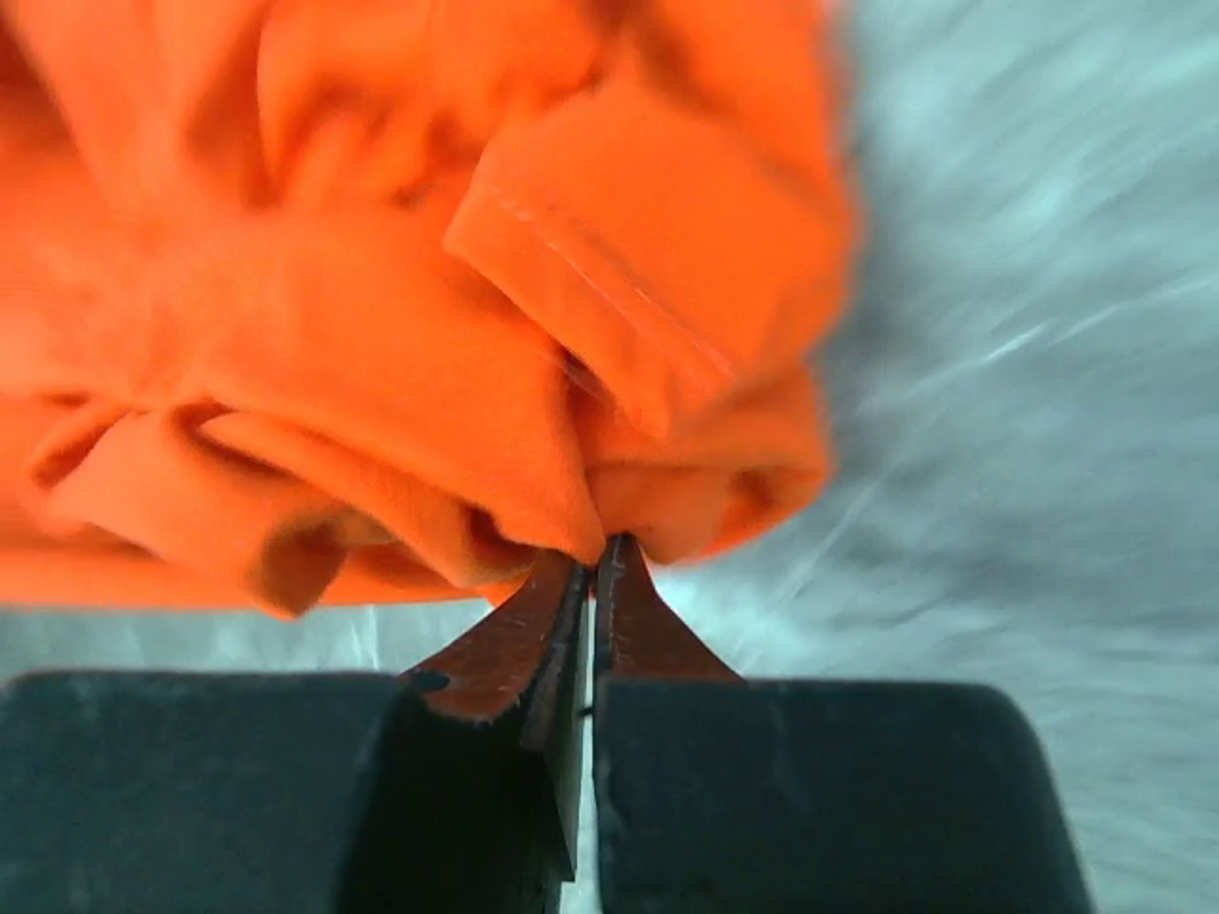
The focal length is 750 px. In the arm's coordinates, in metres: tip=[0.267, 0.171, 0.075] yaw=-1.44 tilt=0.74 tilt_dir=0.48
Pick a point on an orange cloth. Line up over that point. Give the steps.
Orange cloth: at (395, 296)
Where the gripper would land: (679, 475)
Offset right in the image ≈ -0.044 m
Offset up in the image ≈ 0.049 m
Image right, in the arm's axes = (cos(yaw), sin(yaw)) = (cos(-1.44), sin(-1.44)) = (0.130, -0.991)
Image up, in the arm's axes = (-sin(yaw), cos(yaw)) = (0.991, 0.130)
Move = offset right × image right + offset up × image up = -0.044 × (0.130, -0.991) + 0.049 × (0.991, 0.130) = (0.043, 0.050) m
Target = tip + move = (0.267, 0.171) + (0.043, 0.050) = (0.310, 0.221) m
Distance to move = √(0.043² + 0.050²) = 0.066 m
Lined up to begin with (within 0.02 m)? 0.066 ≥ 0.02, so no
